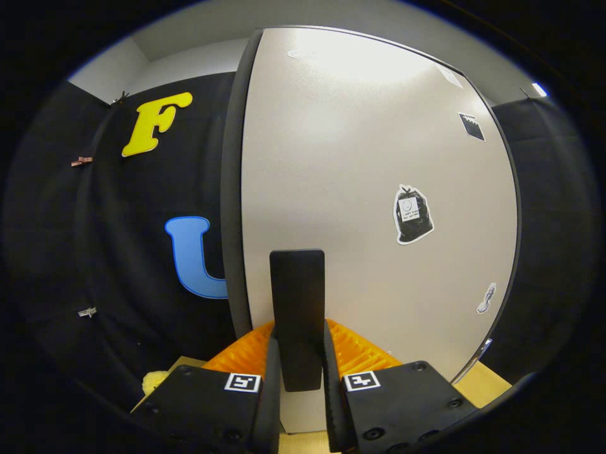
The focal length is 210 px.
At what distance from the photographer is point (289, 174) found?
14.4 cm

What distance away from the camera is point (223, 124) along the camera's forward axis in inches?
23.80

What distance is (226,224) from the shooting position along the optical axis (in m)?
0.141

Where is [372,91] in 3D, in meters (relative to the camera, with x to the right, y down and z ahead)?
(0.068, -0.155, 0.152)

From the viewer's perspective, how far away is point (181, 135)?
569 millimetres

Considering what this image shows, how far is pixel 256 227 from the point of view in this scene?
0.463ft

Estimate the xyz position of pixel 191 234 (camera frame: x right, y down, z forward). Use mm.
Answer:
(-333, 22, 556)

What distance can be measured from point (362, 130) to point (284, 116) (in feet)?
0.212

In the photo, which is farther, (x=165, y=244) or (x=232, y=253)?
(x=165, y=244)

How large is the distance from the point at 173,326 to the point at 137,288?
0.188 meters

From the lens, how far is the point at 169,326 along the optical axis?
19.90 inches

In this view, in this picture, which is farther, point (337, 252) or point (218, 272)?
point (218, 272)

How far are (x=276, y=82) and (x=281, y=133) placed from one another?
0.069 m

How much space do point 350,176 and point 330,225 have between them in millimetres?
45

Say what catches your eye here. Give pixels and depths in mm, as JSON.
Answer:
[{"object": "cabinet door", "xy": [360, 157], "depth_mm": 150}]

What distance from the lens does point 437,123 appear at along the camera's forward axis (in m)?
0.161

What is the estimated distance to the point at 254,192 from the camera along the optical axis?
5.55 inches

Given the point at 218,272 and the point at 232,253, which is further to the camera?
the point at 218,272
